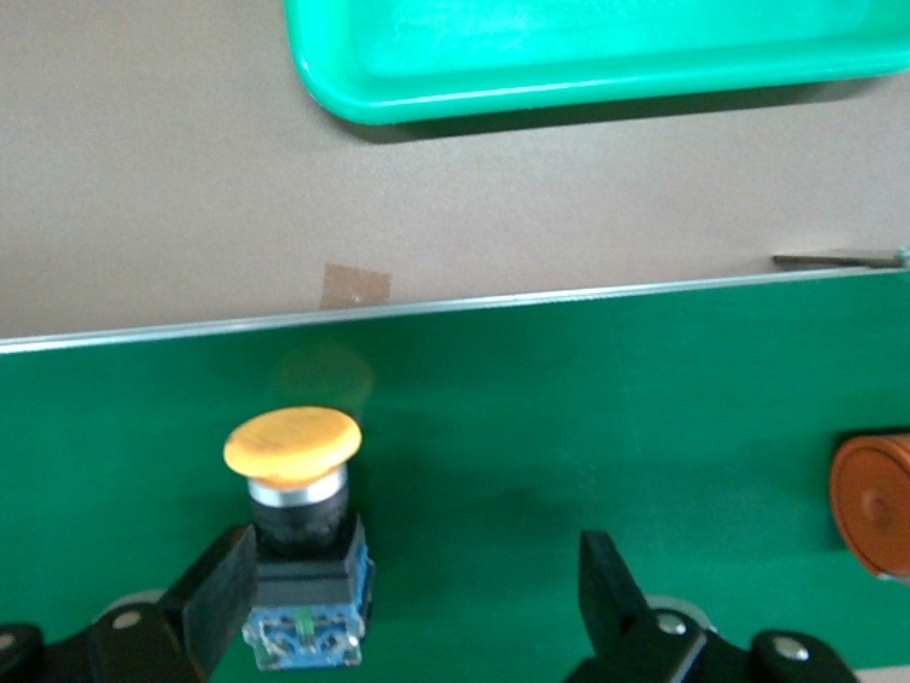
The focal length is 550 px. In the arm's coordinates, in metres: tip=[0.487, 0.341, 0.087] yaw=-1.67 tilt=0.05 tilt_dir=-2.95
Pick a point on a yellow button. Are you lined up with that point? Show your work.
Yellow button: at (286, 448)
Going straight down, the gripper lands at: (425, 511)
Offset right in the image: about -0.038 m
Offset up in the image: about 0.030 m
Image right, in the arm's axes = (cos(yaw), sin(yaw)) = (cos(-1.67), sin(-1.67)) = (-0.099, -0.995)
Image up, in the arm's axes = (-sin(yaw), cos(yaw)) = (0.995, -0.099)
Move = offset right * image right + offset up * image up = -0.038 * (-0.099, -0.995) + 0.030 * (0.995, -0.099) = (0.034, 0.035) m
New position = tip + move = (0.487, 0.341) + (0.034, 0.035) = (0.521, 0.376) m
Distance to move = sqrt(0.034^2 + 0.035^2) = 0.049 m
Lined up (within 0.02 m)? 0.049 >= 0.02, so no
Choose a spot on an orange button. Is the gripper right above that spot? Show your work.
Orange button: at (870, 473)
Going straight down, the gripper lands at: (425, 511)
Offset right in the image: about 0.141 m
Offset up in the image: about 0.016 m
Image right, in the arm's axes = (cos(yaw), sin(yaw)) = (cos(-1.67), sin(-1.67)) = (-0.099, -0.995)
Image up, in the arm's axes = (-sin(yaw), cos(yaw)) = (0.995, -0.099)
Move = offset right * image right + offset up * image up = 0.141 * (-0.099, -0.995) + 0.016 * (0.995, -0.099) = (0.002, -0.142) m
New position = tip + move = (0.487, 0.341) + (0.002, -0.142) = (0.489, 0.199) m
Distance to move = sqrt(0.002^2 + (-0.142)^2) = 0.142 m
Lined up (within 0.02 m)? 0.142 >= 0.02, so no
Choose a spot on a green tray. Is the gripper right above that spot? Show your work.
Green tray: at (377, 60)
Going straight down, the gripper lands at: (425, 511)
Offset right in the image: about -0.019 m
Offset up in the image: about 0.164 m
Image right, in the arm's axes = (cos(yaw), sin(yaw)) = (cos(-1.67), sin(-1.67)) = (-0.099, -0.995)
Image up, in the arm's axes = (-sin(yaw), cos(yaw)) = (0.995, -0.099)
Move = offset right * image right + offset up * image up = -0.019 * (-0.099, -0.995) + 0.164 * (0.995, -0.099) = (0.165, 0.003) m
New position = tip + move = (0.487, 0.341) + (0.165, 0.003) = (0.652, 0.344) m
Distance to move = sqrt(0.165^2 + 0.003^2) = 0.165 m
Lined up (within 0.02 m)? 0.165 >= 0.02, so no
